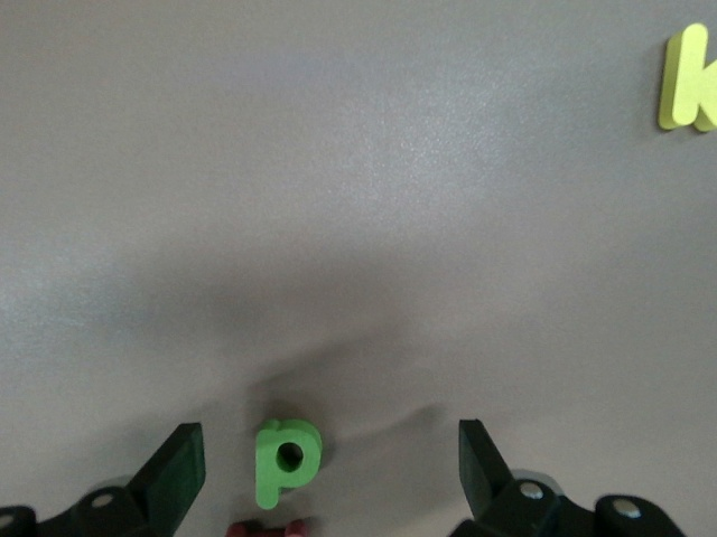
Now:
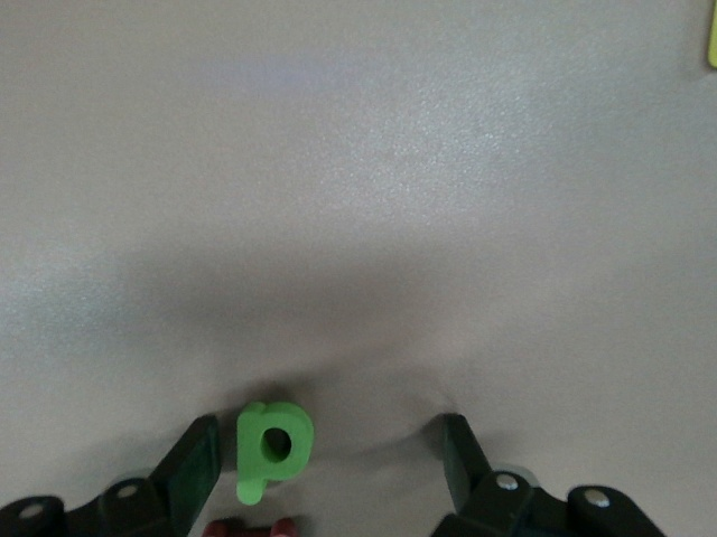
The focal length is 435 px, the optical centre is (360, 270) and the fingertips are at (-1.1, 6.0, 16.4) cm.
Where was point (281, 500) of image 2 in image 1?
[294, 503]
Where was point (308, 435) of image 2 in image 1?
[317, 448]
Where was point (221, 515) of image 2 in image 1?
[241, 518]
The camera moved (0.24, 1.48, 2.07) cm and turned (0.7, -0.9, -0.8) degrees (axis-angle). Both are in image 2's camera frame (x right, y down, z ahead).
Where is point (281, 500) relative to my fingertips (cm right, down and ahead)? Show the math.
Same point in image 1: (294, 503)
Lens distortion: small
Without the rotation = (294, 503) rotated by (-0.7, 0.9, 0.8) degrees = (297, 508)
Disparity in x = 297 − 281 = 16 px
Pixels from centre = 297 − 360 = -63 px
Depth = (focal length × move right − pixels from centre × move ahead) / disparity = (435 × 0.24 − (-63) × 2.07) / 16 = (104.4 − (-130.41)) / 16 = 234.81 / 16 = 14.7 cm
Right of the camera = (x − centre x) × depth / focal length = (281 − 360) × 14.7 / 435 = -2.7 cm
Down from the camera = (y − centre y) × depth / focal length = (500 − 270) × 14.7 / 435 = 7.8 cm
Offset = (right, down, depth) − fingertips = (-2.7, 7.8, 14.7) − (-1.1, 6.0, 16.4) = (-1.6, 1.8, -1.7) cm
Between the fingers? maybe
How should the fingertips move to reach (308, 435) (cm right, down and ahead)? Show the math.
Same point in image 1: (317, 448)
Lens distortion: small
Without the rotation = (317, 448) rotated by (-0.7, 0.9, 0.8) degrees = (321, 453)
Disparity in y = 453 − 435 = 18 px
Pixels from centre = 453 − 270 = 183 px
Depth = (focal length × move down − pixels from centre × move ahead) / disparity = (435 × 1.48 − 183 × 2.07) / 18 = (643.8 − 378.81) / 18 = 264.99 / 18 = 14.7 cm
Right of the camera = (x − centre x) × depth / focal length = (308 − 360) × 14.7 / 435 = -1.8 cm
Down from the camera = (y − centre y) × depth / focal length = (435 − 270) × 14.7 / 435 = 5.6 cm
Offset = (right, down, depth) − fingertips = (-1.8, 5.6, 14.7) − (-1.1, 6.0, 16.4) = (-0.7, -0.4, -1.7) cm
Between the fingers? yes
